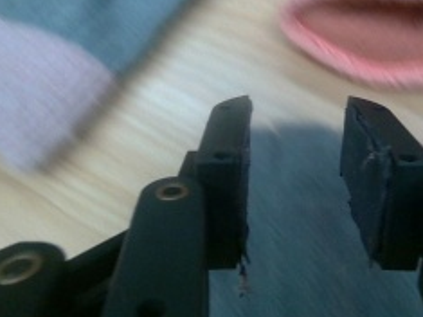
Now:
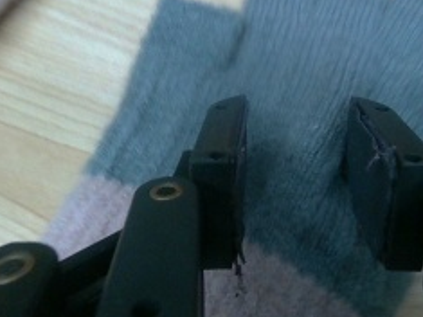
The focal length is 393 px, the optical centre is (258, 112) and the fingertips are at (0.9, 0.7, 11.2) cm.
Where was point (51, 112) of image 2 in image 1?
[120, 215]
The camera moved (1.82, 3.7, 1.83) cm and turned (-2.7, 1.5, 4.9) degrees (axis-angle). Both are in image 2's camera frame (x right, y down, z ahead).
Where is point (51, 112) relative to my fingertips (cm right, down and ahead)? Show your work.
In image 1: (120, 215)
Lens distortion: small
With the camera's turn undone = (120, 215) rotated by (2.7, -1.5, -4.9) degrees = (119, 208)
Parallax in y = 208 - 112 = 96 px
Pixels from centre = 208 - 112 = 96 px
Depth = (focal length * move down - pixels from centre * move ahead) / parallax = (393 * 3.7 - 96 * 1.83) / 96 = (1454.1 - 175.68) / 96 = 1278.42 / 96 = 13.3 cm
Right of the camera = (x - centre x) * depth / focal length = (51 - 258) * 13.3 / 393 = -7.0 cm
Down from the camera = (y - centre y) * depth / focal length = (112 - 112) * 13.3 / 393 = 0.0 cm
Offset = (right, down, depth) - fingertips = (-7.0, 0.0, 13.3) - (0.9, 0.7, 11.2) = (-7.9, -0.7, 2.1) cm
Would the fingertips close on that exact spot? no
